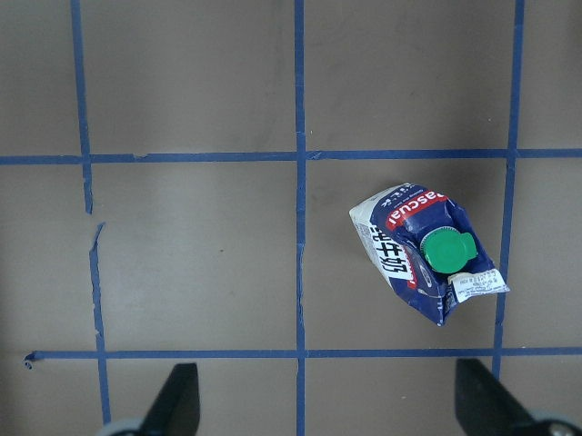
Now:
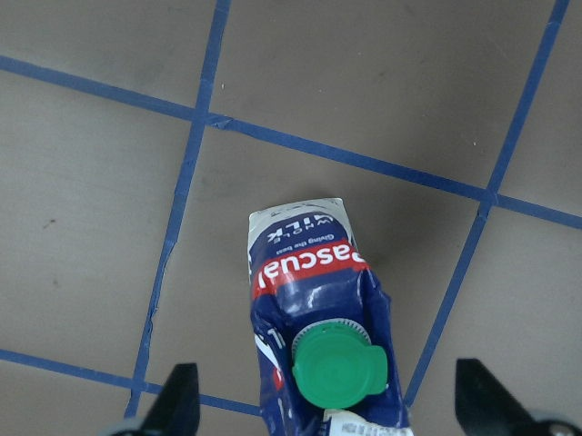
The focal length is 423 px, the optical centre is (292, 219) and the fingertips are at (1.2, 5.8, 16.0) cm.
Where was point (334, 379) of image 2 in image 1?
[448, 255]
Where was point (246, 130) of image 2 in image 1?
[333, 155]
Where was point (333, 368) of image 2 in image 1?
[446, 250]
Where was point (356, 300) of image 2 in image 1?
[447, 215]
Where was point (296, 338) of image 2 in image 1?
[422, 242]
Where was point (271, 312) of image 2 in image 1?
[405, 233]
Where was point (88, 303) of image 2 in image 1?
[256, 302]
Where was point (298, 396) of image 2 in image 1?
[433, 271]
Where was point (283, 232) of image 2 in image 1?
[390, 199]
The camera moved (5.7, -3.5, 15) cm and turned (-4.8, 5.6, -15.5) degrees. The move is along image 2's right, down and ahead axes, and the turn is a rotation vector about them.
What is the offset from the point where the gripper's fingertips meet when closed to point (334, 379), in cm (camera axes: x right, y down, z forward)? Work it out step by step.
Match in image 1: (448, 255)
Lens distortion: small
Without the rotation = (448, 255) rotated by (4.8, -5.6, 15.5) degrees = (392, 253)
Parallax in y = 253 - 379 = -126 px
Pixels from centre = 253 - 219 = 34 px
Depth = (focal length * move down - pixels from centre * move ahead) / parallax = (423 * (-3.5) - 34 * 15) / (-126) = (-1480.5 - 510) / (-126) = -1990.5 / (-126) = 15.8 cm
Right of the camera = (x - centre x) * depth / focal length = (334 - 292) * 15.8 / 423 = 1.6 cm
Down from the camera = (y - centre y) * depth / focal length = (379 - 219) * 15.8 / 423 = 6.0 cm
Offset = (right, down, depth) - fingertips = (1.6, 6.0, 15.8) - (1.2, 5.8, 16.0) = (0.4, 0.2, -0.2) cm
Is that point where the fingertips would close? yes
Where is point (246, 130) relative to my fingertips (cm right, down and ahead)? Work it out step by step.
Match in image 1: (333, 155)
Lens distortion: small
Without the rotation = (333, 155) rotated by (4.8, -5.6, 15.5) degrees = (313, 127)
Parallax in x = 313 - 246 = 67 px
Pixels from centre = 313 - 292 = 21 px
Depth = (focal length * move right - pixels from centre * move ahead) / parallax = (423 * 5.7 - 21 * 15) / 67 = (2411.1 - 315) / 67 = 2096.1 / 67 = 31.3 cm
Right of the camera = (x - centre x) * depth / focal length = (246 - 292) * 31.3 / 423 = -3.4 cm
Down from the camera = (y - centre y) * depth / focal length = (130 - 219) * 31.3 / 423 = -6.6 cm
Offset = (right, down, depth) - fingertips = (-3.4, -6.6, 31.3) - (1.2, 5.8, 16.0) = (-4.6, -12.4, 15.3) cm
Is that point where the fingertips would close? no
